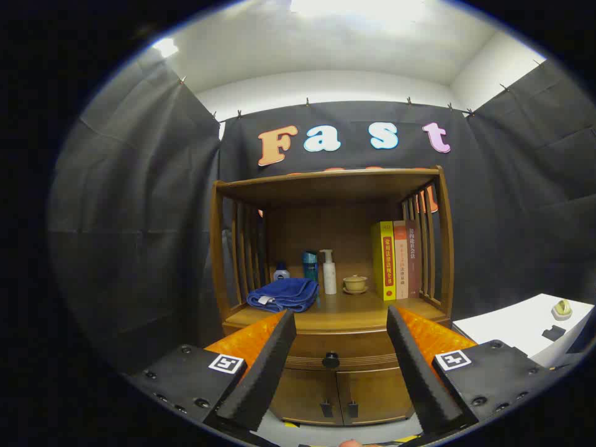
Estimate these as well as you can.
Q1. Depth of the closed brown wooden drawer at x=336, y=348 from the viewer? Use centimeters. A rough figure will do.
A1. ~38 centimeters.

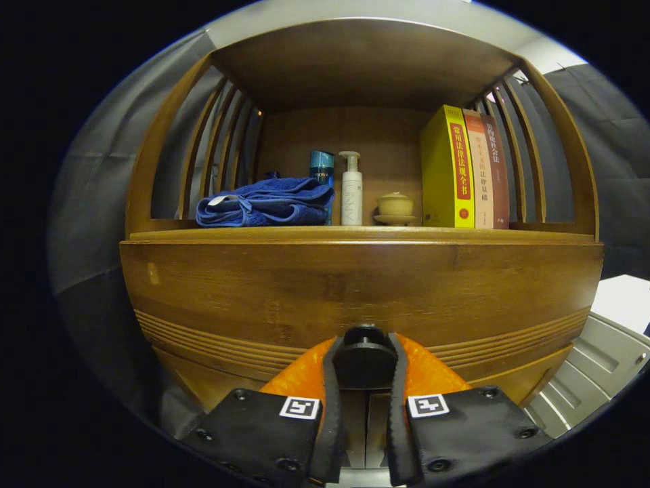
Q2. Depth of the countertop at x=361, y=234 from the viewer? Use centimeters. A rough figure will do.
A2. ~14 centimeters.

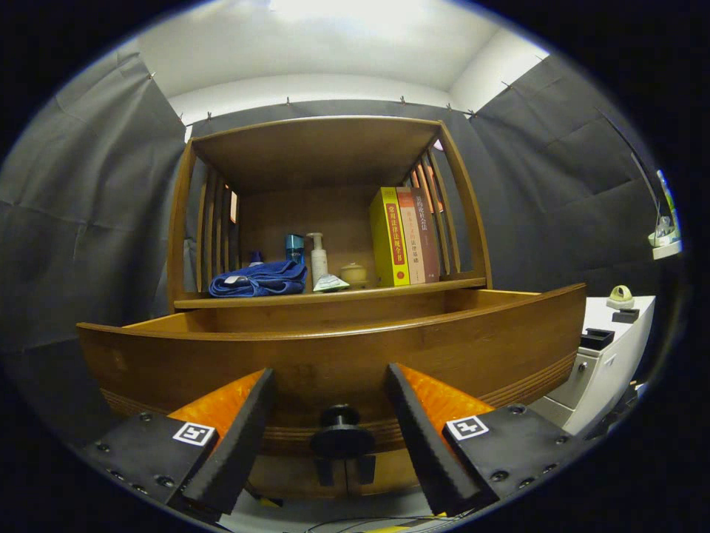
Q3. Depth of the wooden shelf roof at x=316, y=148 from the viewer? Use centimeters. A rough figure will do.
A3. ~43 centimeters.

